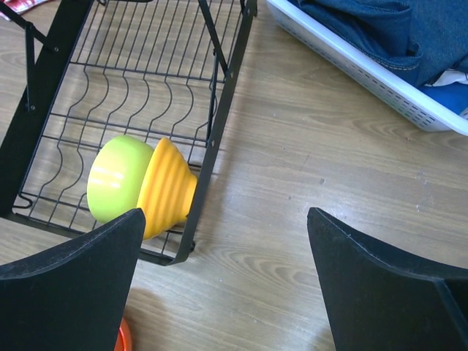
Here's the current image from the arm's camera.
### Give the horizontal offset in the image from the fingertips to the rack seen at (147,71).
0.132 metres to the left

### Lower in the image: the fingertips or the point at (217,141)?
the fingertips

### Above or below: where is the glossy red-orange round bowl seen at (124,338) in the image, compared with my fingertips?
below

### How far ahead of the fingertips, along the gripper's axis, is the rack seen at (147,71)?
0.341 metres

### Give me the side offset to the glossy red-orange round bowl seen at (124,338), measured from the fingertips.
0.122 metres to the left

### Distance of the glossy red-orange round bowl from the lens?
0.326 metres

